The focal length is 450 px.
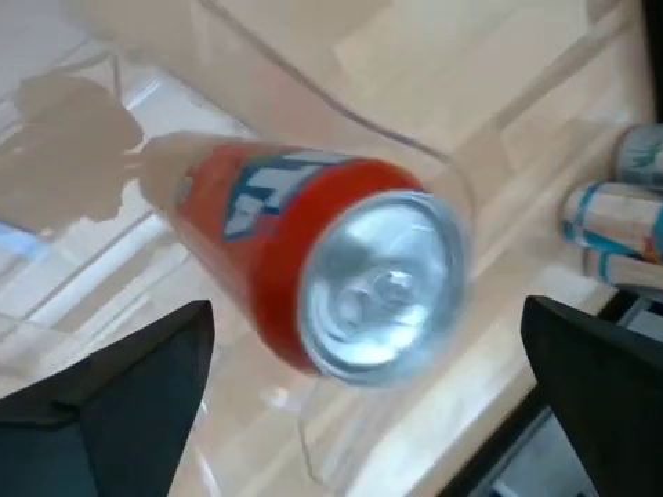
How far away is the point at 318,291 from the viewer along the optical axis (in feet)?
0.368

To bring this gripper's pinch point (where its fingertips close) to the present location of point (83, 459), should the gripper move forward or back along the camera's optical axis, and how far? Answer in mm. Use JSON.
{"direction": "back", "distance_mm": 49}

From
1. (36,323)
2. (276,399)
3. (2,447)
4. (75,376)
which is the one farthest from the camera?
(276,399)

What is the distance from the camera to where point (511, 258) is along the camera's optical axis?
343 mm

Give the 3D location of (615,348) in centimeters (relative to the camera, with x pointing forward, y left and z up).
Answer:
(7.8, -4.9, -1.7)

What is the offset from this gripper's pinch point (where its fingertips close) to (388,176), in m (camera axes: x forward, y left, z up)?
(0.012, -0.007, 0.038)

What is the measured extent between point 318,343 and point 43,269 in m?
0.142

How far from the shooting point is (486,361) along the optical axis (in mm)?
359

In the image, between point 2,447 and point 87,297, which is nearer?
point 2,447

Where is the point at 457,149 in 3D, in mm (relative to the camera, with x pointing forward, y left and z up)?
(288, -80, 63)

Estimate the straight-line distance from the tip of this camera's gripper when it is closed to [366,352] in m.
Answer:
0.016

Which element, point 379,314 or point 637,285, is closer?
point 379,314

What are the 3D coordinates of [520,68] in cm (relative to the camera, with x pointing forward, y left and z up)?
(29.8, -12.4, 11.8)

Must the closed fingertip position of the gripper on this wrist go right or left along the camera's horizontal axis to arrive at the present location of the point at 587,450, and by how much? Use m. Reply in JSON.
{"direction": "right", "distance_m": 0.041}

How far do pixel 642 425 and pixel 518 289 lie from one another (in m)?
0.300

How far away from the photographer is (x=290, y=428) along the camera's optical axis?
278 millimetres

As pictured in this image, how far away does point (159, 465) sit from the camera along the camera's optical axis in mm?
81

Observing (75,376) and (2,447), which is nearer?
(2,447)

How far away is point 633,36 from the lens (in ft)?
1.139

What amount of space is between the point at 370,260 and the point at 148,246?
0.131m

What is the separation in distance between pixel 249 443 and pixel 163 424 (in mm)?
202

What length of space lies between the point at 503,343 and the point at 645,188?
0.152 meters

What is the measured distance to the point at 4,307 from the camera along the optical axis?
0.608ft

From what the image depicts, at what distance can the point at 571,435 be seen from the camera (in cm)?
9.1

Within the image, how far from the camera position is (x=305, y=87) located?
22.7cm

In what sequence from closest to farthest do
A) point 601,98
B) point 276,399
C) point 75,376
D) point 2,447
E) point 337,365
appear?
point 2,447 < point 75,376 < point 337,365 < point 276,399 < point 601,98

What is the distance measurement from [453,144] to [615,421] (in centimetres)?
23.0
